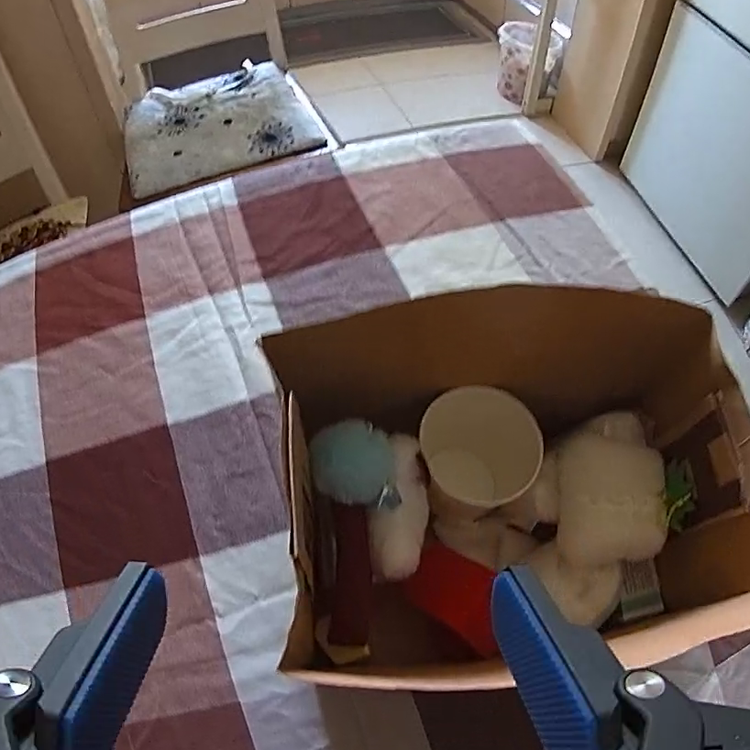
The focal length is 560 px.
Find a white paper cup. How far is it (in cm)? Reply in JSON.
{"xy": [480, 446], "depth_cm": 31.4}
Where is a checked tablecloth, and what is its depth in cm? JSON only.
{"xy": [17, 427], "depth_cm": 41.0}
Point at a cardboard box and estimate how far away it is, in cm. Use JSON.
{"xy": [687, 345], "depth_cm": 24.6}
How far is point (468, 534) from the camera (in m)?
0.340
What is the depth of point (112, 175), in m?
1.073
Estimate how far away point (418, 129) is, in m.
1.609
